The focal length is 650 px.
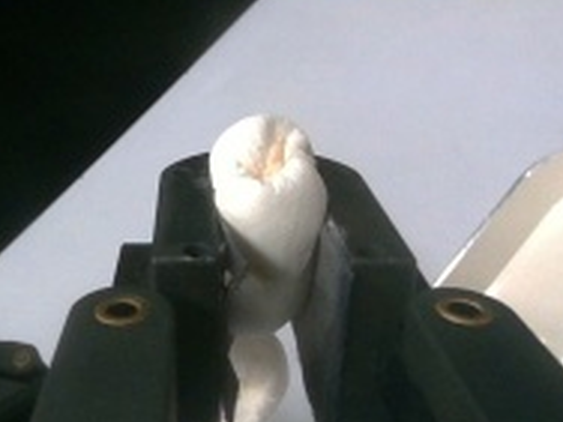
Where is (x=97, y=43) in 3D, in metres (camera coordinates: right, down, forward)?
(-0.312, -0.284, 1.059)

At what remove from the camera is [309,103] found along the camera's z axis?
1.371ft

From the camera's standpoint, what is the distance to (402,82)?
38.7 cm

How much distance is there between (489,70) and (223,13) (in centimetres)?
89.6

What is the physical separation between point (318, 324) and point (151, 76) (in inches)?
43.04

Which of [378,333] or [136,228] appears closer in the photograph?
[378,333]

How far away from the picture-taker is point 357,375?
0.084 m

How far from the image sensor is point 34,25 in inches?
38.96

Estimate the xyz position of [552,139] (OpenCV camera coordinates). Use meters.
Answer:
(0.119, -0.033, 0.306)

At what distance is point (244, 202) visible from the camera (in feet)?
0.287

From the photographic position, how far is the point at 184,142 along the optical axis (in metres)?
0.463

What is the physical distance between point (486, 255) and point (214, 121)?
24.7 cm

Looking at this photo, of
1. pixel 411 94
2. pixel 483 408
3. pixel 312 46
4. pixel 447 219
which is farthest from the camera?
pixel 312 46

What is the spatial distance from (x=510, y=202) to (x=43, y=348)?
0.273 meters

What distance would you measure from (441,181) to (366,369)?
0.813ft

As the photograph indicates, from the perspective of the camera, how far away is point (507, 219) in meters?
0.270

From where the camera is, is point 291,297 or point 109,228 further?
point 109,228

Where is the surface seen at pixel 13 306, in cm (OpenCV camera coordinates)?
(-18.3, 6.6, 42.9)

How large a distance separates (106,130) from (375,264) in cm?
108.6

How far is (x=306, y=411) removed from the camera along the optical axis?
10.65 inches

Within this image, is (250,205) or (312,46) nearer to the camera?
(250,205)

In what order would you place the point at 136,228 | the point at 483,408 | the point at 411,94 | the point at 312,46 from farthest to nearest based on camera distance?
1. the point at 312,46
2. the point at 136,228
3. the point at 411,94
4. the point at 483,408

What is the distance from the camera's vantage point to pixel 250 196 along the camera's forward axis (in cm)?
8.7
